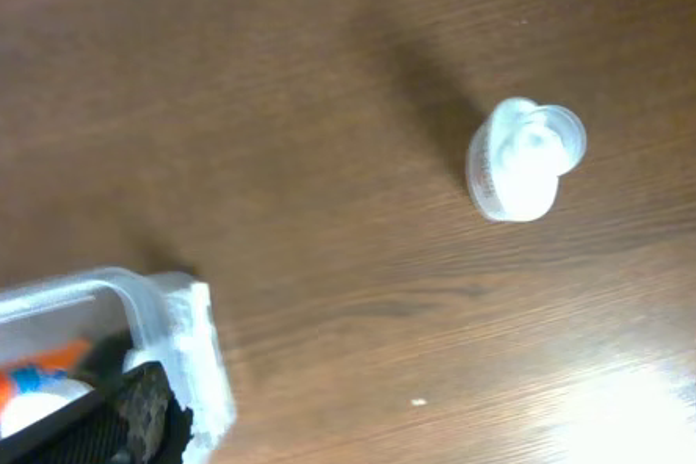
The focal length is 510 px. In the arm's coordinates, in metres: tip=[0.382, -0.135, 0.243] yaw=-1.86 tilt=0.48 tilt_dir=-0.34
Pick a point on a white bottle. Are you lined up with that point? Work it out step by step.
White bottle: at (529, 145)
Going straight down, the gripper lands at: (404, 274)
Offset right in the picture ≈ 0.053 m
Offset up in the picture ≈ 0.068 m
Picture right, in the arm's axes = (cos(yaw), sin(yaw)) = (cos(-1.86), sin(-1.86)) = (-0.285, -0.958)
Picture up, in the arm's axes = (-sin(yaw), cos(yaw)) = (0.958, -0.285)
Move = offset right × picture right + offset up × picture up = 0.053 × (-0.285, -0.958) + 0.068 × (0.958, -0.285) = (0.050, -0.070) m
Target = tip + move = (0.382, -0.135) + (0.050, -0.070) = (0.432, -0.205) m
Distance to move = √(0.050² + (-0.070)²) = 0.086 m
Lined up (within 0.02 m)? 0.086 ≥ 0.02, so no
